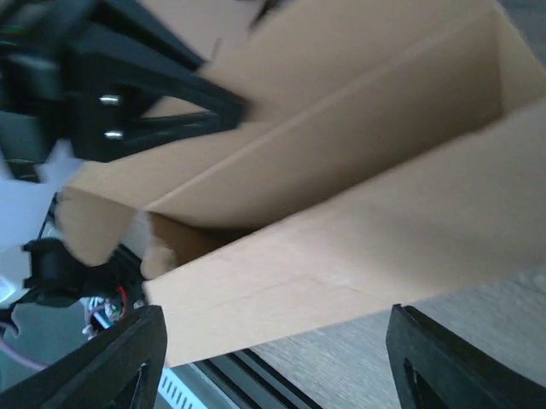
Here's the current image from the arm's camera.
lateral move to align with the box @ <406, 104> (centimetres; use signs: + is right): 7
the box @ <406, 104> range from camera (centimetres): 19
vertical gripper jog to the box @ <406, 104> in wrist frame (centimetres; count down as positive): -4
